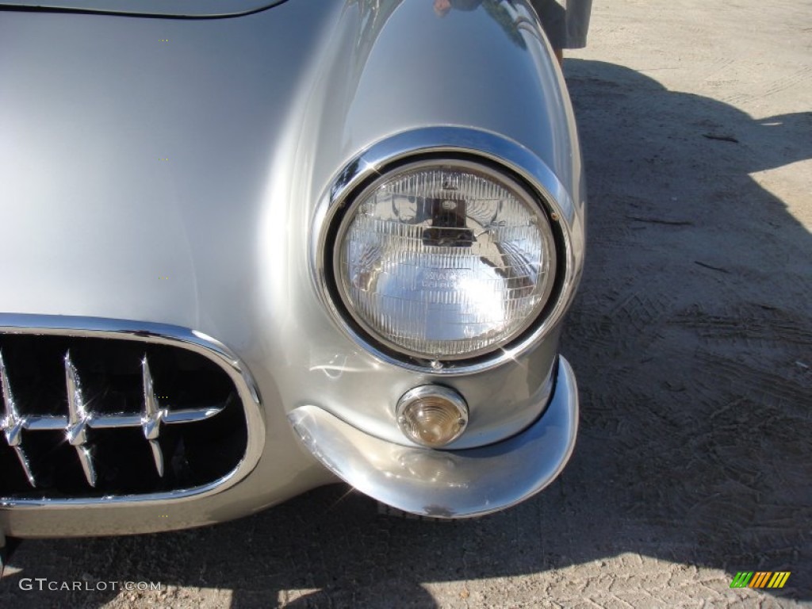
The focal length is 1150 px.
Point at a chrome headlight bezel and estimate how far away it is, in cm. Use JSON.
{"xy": [483, 162], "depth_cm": 89.0}
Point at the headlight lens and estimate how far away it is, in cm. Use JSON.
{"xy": [444, 259], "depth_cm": 91.9}
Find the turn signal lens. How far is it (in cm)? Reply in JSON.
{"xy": [432, 415], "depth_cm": 95.9}
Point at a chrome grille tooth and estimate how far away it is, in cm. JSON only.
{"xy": [78, 419], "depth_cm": 96.0}
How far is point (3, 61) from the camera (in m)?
1.011
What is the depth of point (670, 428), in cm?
143.6
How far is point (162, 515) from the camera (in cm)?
103.0
